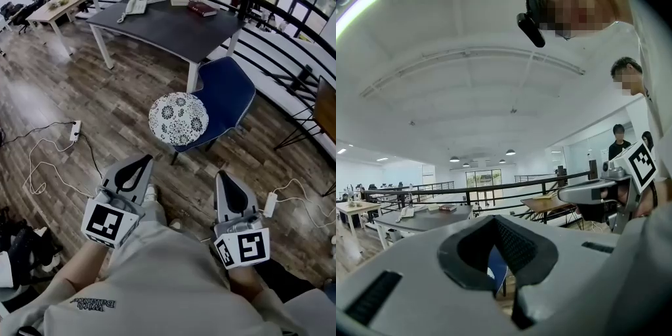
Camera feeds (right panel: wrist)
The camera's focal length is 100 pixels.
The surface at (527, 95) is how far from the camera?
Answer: about 277 cm
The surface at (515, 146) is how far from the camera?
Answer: about 645 cm
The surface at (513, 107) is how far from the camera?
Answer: about 335 cm
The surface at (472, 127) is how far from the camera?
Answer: about 431 cm
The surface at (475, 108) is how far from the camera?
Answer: about 312 cm
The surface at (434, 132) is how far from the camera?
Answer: about 397 cm
